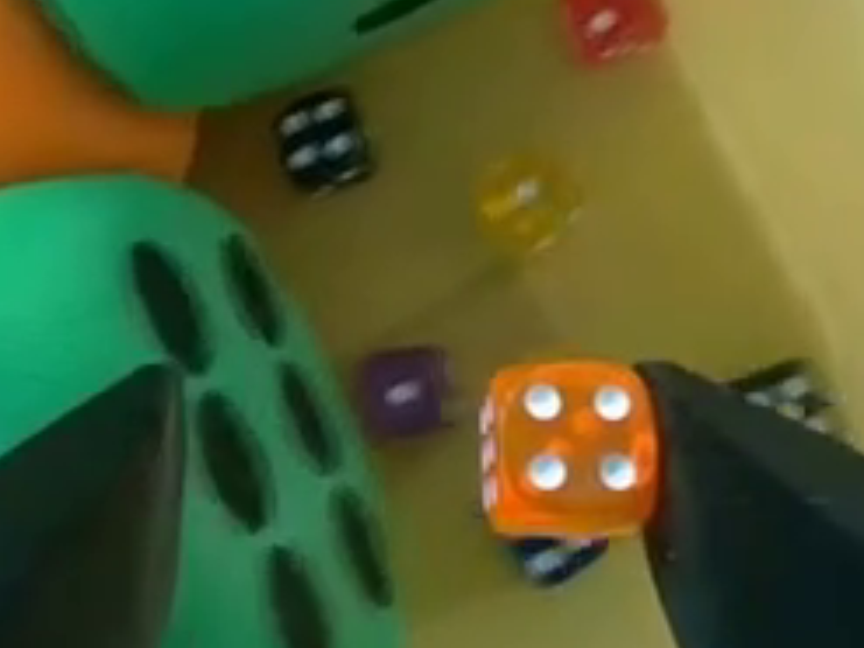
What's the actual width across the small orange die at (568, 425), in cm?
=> 1.4 cm
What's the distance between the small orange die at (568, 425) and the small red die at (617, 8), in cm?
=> 11.1 cm
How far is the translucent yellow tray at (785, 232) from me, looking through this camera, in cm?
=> 17.9 cm
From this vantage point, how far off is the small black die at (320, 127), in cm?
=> 19.7 cm
